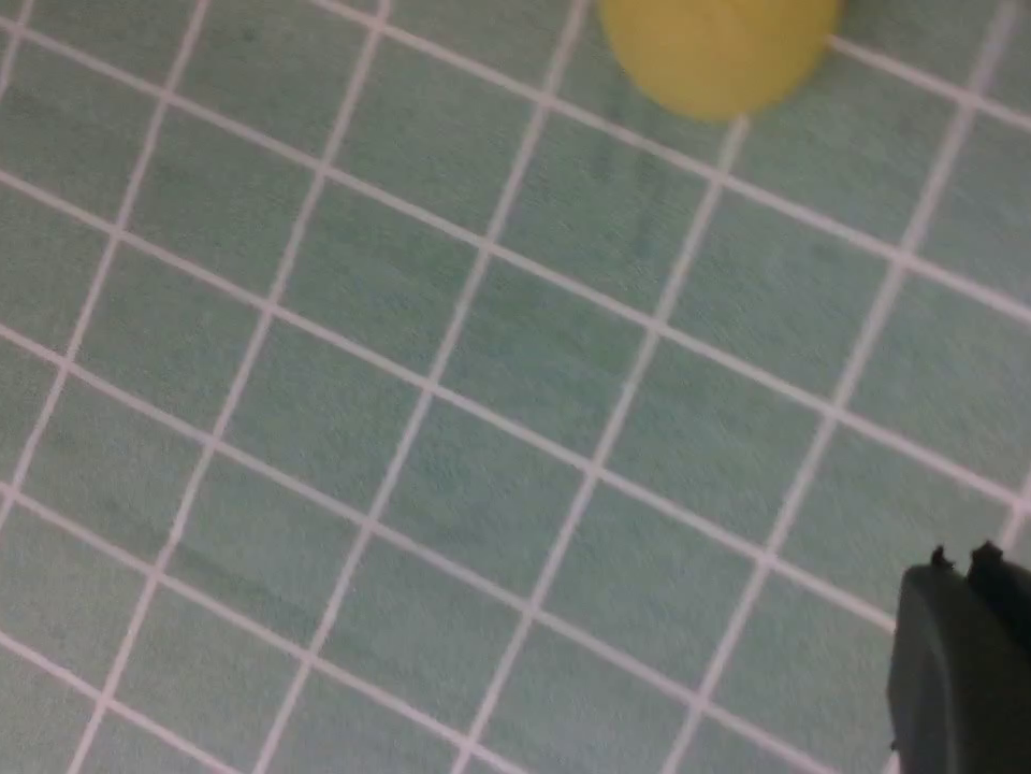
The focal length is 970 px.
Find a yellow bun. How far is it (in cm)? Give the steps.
Location: (715, 55)
Opposite edges: (619, 60), (817, 60)
Size in pixels = 817 - 619 = 198 px
Real size: about 4.8 cm
Distance = focal length * real size / size in pixels = 970 * 4.8 / 198 = 23.5 cm
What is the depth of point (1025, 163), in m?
0.22
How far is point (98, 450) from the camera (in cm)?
28.6
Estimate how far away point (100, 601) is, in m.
0.29
